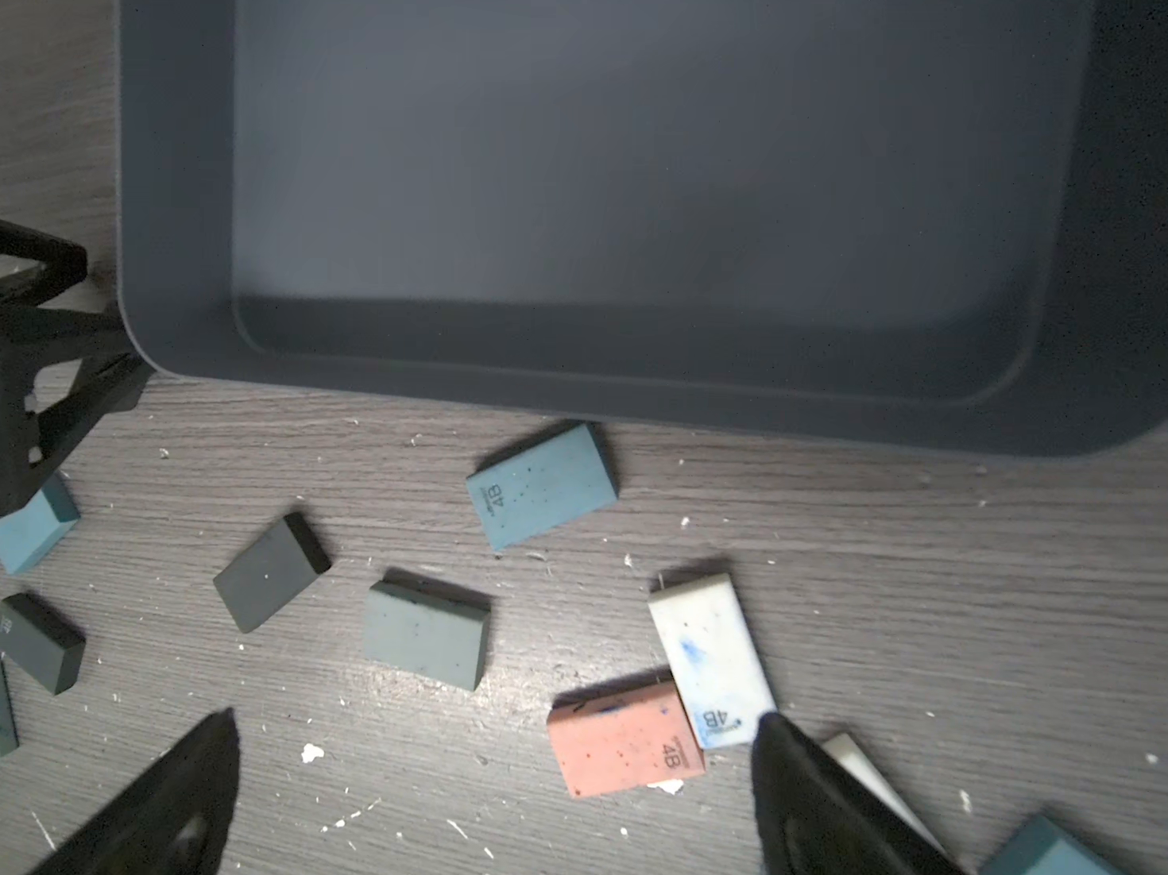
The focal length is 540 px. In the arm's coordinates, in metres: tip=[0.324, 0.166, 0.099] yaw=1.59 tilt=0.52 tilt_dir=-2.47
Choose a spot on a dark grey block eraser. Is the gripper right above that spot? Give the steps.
Dark grey block eraser: at (40, 642)
Going straight down, the gripper lands at: (595, 583)
Offset right in the image ≈ -0.254 m
Offset up in the image ≈ -0.051 m
Image right, in the arm's axes = (cos(yaw), sin(yaw)) = (cos(1.59), sin(1.59)) = (-0.019, 1.000)
Image up, in the arm's axes = (-sin(yaw), cos(yaw)) = (-1.000, -0.019)
Move = offset right × image right + offset up × image up = -0.254 × (-0.019, 1.000) + (-0.051) × (-1.000, -0.019) = (0.056, -0.253) m
Target = tip + move = (0.324, 0.166) + (0.056, -0.253) = (0.380, -0.087) m
Distance to move = √(0.056² + (-0.253)²) = 0.259 m
Lined up (within 0.02 m)? 0.259 ≥ 0.02, so no
